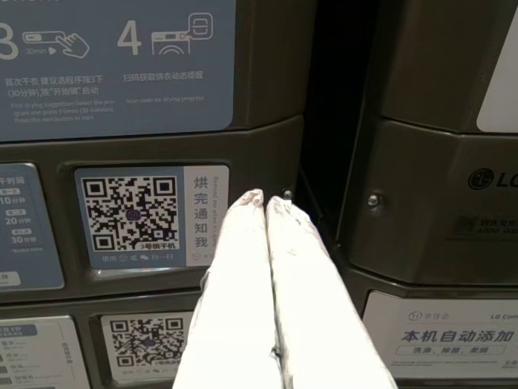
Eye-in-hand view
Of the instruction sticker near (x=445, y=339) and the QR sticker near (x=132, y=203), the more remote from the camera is the instruction sticker.
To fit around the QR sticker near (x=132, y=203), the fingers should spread 6.1 centimetres.
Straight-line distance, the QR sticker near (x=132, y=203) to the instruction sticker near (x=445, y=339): 30.0 centimetres.
